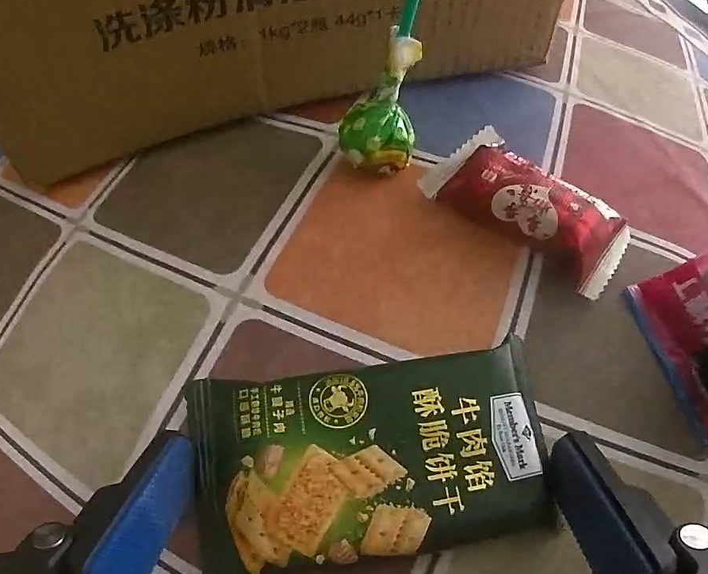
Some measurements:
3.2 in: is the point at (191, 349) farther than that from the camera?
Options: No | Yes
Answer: Yes
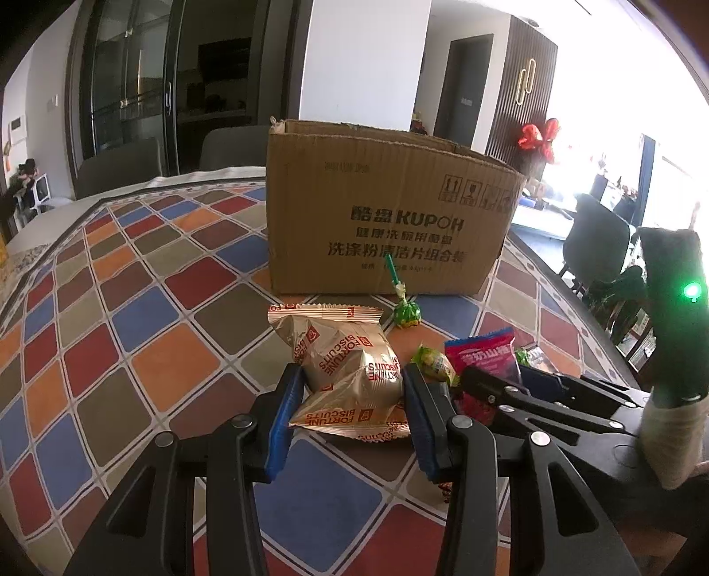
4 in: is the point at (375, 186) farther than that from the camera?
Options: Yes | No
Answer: Yes
